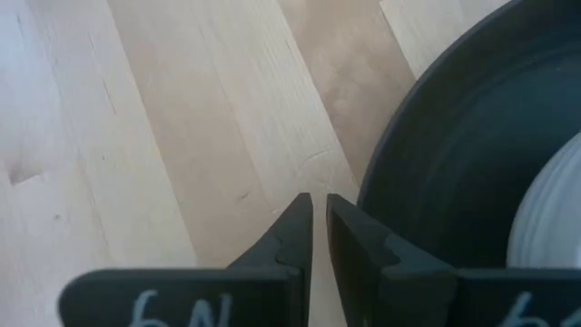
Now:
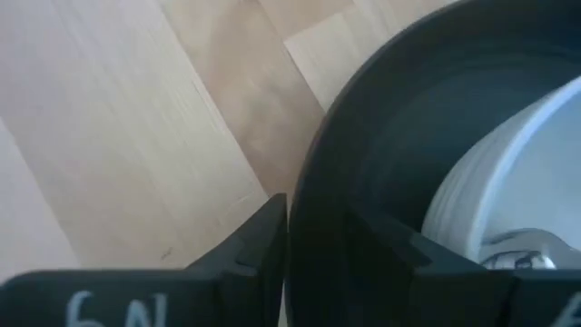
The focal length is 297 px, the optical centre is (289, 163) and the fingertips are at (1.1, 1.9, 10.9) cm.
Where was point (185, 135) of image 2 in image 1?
[274, 89]
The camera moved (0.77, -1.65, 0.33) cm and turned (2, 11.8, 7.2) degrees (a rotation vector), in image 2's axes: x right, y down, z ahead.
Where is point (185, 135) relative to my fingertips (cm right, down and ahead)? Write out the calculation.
Same point in image 1: (274, 89)
Lens distortion: small
Without the rotation = (274, 89) rotated by (-2, -11.8, -7.2) degrees = (203, 104)
Parallax in y = 104 − 135 = -31 px
Pixels from centre = 104 − 163 = -59 px
Depth = (focal length × move down − pixels from centre × move ahead) ÷ parallax = (297 × (-1.65) − (-59) × 0.33) ÷ (-31) = (-490.05 − (-19.47)) ÷ (-31) = -470.58 ÷ (-31) = 15.2 cm
Right of the camera = (x − centre x) × depth ÷ focal length = (185 − 289) × 15.2 ÷ 297 = -5.3 cm
Down from the camera = (y − centre y) × depth ÷ focal length = (135 − 163) × 15.2 ÷ 297 = -1.4 cm
From the fingertips = (right, down, depth) − fingertips = (-5.3, -1.4, 15.2) − (1.1, 1.9, 10.9) = (-6.4, -3.3, 4.3) cm
Between the fingers? no
